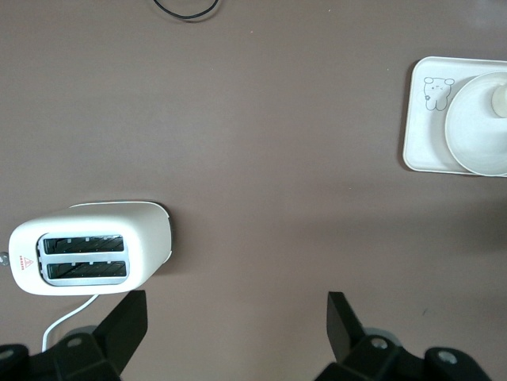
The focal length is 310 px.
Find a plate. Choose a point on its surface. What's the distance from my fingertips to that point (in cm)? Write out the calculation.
Where the fingertips would meet: at (236, 310), depth ≈ 16.4 cm
Plate: at (476, 131), depth ≈ 60.8 cm
Forward = object depth - fingertip depth = 60.8 - 16.4 = 44.4 cm
Right of the fingertips ≈ 45.1 cm
Down from the fingertips ≈ -18.7 cm
Total distance = √(forward² + right² + down²) = √(44.4² + 45.1² + (-18.7)²) = 66.0 cm
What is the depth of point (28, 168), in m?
0.62
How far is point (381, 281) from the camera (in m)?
0.65
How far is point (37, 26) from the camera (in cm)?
59.3
